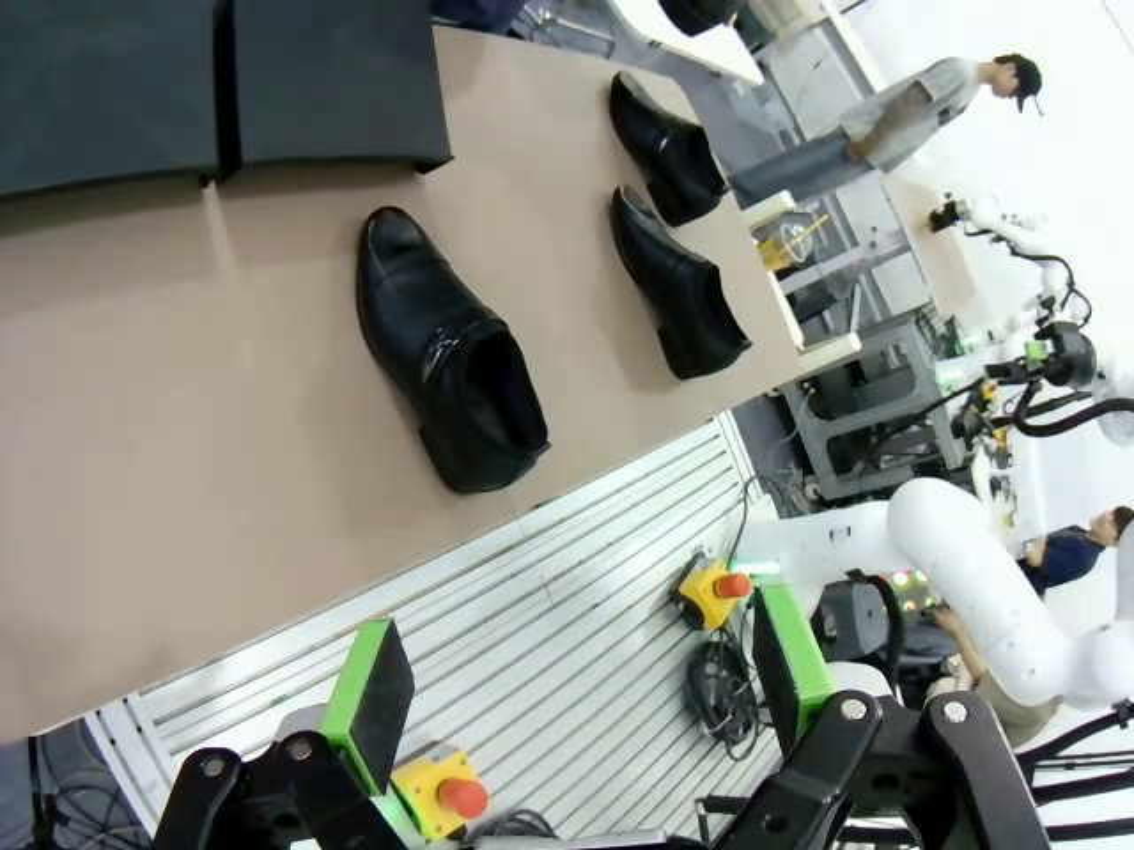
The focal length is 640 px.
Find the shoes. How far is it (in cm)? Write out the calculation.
Pixel: (450, 355)
Edges: (389, 376), (498, 317)
Size in the image = sqrt((498 - 389)^2 + (376 - 317)^2) = 124 px
Real size ≈ 10.5 cm
Depth = focal length * real size / size in the image = 640 * 10.5 / 124 = 54.2 cm
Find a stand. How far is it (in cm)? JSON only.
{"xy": [328, 80], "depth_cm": 46.8}
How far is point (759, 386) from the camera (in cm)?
95.3
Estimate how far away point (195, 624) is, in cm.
38.4
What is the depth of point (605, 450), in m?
0.698
